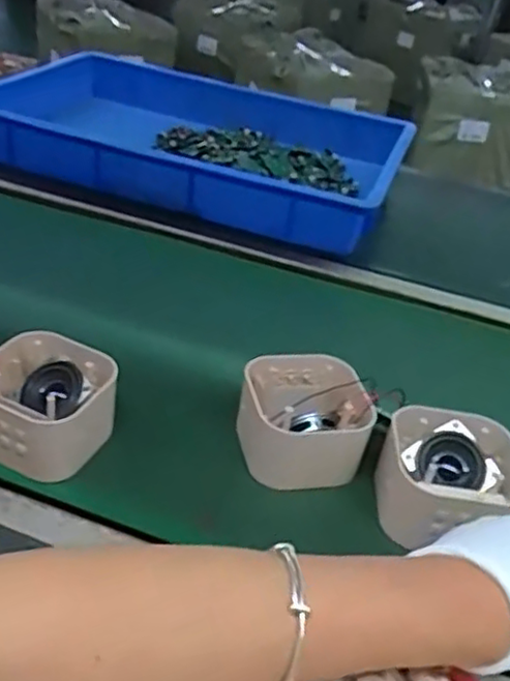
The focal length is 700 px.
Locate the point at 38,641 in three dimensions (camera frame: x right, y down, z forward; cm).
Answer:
(-7.4, 10.2, 23.4)

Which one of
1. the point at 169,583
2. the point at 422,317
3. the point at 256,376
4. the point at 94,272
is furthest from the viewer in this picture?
the point at 94,272

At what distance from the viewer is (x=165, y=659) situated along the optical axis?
0.869 ft

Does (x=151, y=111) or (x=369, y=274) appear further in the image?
(x=151, y=111)

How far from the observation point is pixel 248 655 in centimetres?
28.4

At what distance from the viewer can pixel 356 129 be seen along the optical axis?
40.88 inches

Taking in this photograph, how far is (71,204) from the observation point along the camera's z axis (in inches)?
32.68

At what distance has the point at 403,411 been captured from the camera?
51.5cm

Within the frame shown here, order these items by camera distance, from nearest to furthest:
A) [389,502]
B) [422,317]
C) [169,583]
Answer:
[169,583], [389,502], [422,317]

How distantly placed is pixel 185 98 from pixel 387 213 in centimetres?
38.4

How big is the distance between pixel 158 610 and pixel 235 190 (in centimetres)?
59.9

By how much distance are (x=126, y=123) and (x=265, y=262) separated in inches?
17.01

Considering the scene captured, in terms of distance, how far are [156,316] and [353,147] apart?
0.42 metres

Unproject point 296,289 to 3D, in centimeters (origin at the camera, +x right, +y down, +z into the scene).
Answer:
(4.6, -5.9, 79.1)

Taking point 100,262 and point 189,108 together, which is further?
point 189,108

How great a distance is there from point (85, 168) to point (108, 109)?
0.29 meters

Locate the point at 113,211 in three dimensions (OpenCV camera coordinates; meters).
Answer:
(-0.166, -0.151, 0.807)

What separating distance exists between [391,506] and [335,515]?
0.05 metres

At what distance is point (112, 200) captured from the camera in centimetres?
81.4

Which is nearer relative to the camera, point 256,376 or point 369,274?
point 256,376

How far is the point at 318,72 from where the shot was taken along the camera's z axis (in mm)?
2480

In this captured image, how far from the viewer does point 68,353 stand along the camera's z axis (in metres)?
0.52

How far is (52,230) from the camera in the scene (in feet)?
2.65
